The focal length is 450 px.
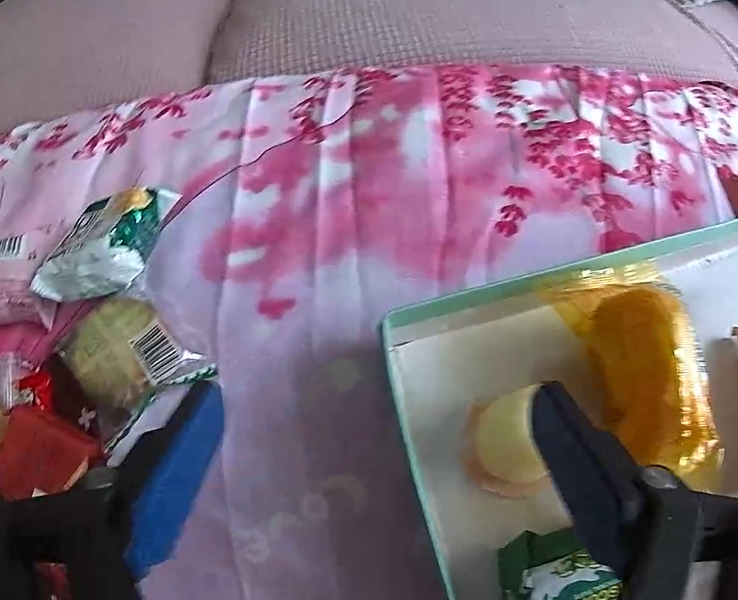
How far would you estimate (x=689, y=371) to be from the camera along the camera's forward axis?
0.427ft

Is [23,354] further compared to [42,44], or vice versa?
[42,44]

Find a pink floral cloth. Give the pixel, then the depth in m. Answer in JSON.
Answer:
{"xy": [348, 217], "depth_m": 0.226}

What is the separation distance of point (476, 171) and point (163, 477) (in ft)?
0.70

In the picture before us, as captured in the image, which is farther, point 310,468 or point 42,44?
point 42,44

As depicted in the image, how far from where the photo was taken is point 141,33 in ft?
1.22

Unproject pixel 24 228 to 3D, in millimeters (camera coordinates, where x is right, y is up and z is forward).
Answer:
(-226, 42, 229)

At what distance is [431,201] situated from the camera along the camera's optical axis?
22.7 centimetres

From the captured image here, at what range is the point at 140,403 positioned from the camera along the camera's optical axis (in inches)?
6.74

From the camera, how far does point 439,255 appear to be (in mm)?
216

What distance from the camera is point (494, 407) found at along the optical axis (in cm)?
17.6

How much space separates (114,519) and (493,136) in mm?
261

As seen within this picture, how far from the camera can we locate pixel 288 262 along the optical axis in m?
0.22

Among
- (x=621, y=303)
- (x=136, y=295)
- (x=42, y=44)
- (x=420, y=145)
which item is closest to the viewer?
(x=621, y=303)

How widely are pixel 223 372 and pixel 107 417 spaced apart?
64mm

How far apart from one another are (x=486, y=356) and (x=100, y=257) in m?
0.18

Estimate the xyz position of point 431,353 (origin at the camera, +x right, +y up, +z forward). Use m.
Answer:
(0.027, -0.023, 0.191)

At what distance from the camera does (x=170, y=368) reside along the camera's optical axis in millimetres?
176
